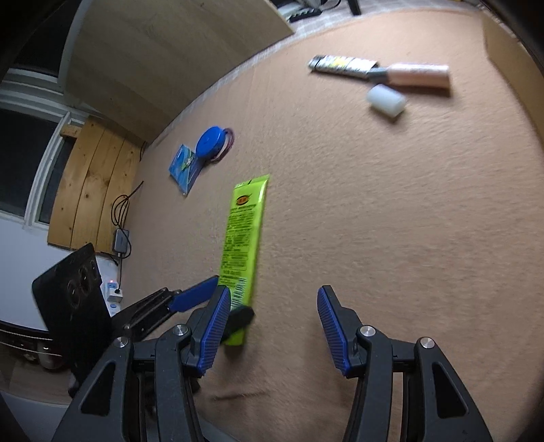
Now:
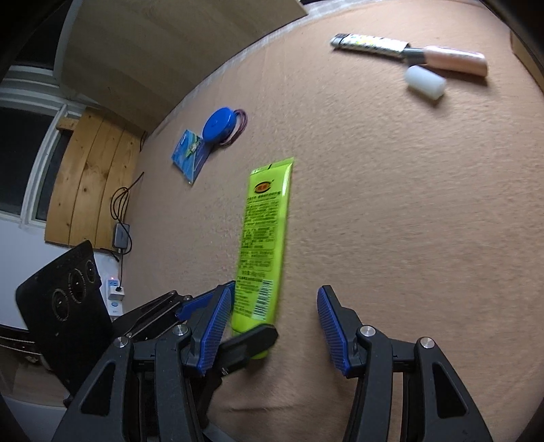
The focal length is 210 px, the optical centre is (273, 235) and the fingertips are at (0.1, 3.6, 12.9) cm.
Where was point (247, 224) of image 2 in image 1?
[229, 231]
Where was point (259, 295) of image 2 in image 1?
[235, 290]
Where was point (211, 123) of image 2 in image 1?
[203, 140]
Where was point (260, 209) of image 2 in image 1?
[239, 219]
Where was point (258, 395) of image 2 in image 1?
[237, 382]
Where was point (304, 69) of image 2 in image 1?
[284, 92]
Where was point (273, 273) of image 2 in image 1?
[247, 272]
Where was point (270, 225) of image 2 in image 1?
[246, 232]
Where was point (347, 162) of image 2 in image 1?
[312, 177]
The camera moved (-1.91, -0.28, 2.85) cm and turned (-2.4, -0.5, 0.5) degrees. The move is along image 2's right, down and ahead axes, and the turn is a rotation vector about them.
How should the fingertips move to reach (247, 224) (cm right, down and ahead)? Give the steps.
Match in image 1: (229, 231)
Lens distortion: small
Without the rotation = (229, 231) rotated by (2.4, 0.5, -0.5) degrees = (231, 223)
Parallax in x = 231 − 247 = -16 px
Pixels from centre = 231 − 273 = -42 px
Depth = (focal length × move right − pixels from centre × move ahead) / parallax = (210 × (-1.91) − (-42) × 2.85) / (-16) = (-401.1 − (-119.7)) / (-16) = -281.4 / (-16) = 17.6 cm
Right of the camera = (x − centre x) × depth / focal length = (247 − 273) × 17.6 / 210 = -2.2 cm
Down from the camera = (y − centre y) × depth / focal length = (224 − 235) × 17.6 / 210 = -0.9 cm
From the fingertips = (right, down, depth) − fingertips = (-2.2, -0.9, 17.6) − (0.1, 3.6, 12.9) = (-2.3, -4.5, 4.7) cm
Between the fingers? no
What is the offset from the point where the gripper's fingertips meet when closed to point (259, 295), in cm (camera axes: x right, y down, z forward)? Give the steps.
Match in image 1: (235, 290)
Lens distortion: small
Without the rotation = (235, 290) rotated by (2.4, 0.5, -0.5) degrees = (238, 281)
Parallax in x = 238 − 259 = -21 px
Pixels from centre = 238 − 273 = -35 px
Depth = (focal length × move right − pixels from centre × move ahead) / parallax = (210 × (-1.91) − (-35) × 2.85) / (-21) = (-401.1 − (-99.75)) / (-21) = -301.35 / (-21) = 14.4 cm
Right of the camera = (x − centre x) × depth / focal length = (259 − 273) × 14.4 / 210 = -1.0 cm
Down from the camera = (y − centre y) × depth / focal length = (295 − 235) × 14.4 / 210 = 4.1 cm
From the fingertips = (right, down, depth) − fingertips = (-1.0, 4.1, 14.4) − (0.1, 3.6, 12.9) = (-1.1, 0.5, 1.5) cm
Between the fingers? maybe
